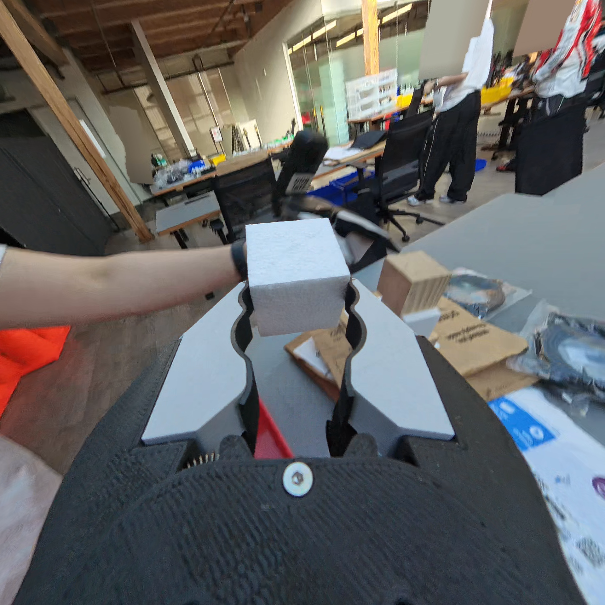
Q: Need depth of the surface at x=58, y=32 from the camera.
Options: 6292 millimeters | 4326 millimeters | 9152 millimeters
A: 4326 millimeters
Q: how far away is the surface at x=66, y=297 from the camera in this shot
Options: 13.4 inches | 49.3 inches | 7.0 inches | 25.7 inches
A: 13.4 inches
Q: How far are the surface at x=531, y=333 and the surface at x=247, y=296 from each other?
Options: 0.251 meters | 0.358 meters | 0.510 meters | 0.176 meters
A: 0.510 meters
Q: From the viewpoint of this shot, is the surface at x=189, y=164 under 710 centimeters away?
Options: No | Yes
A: Yes
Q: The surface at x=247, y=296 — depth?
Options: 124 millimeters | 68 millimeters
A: 124 millimeters
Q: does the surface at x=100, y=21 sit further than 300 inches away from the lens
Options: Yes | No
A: No
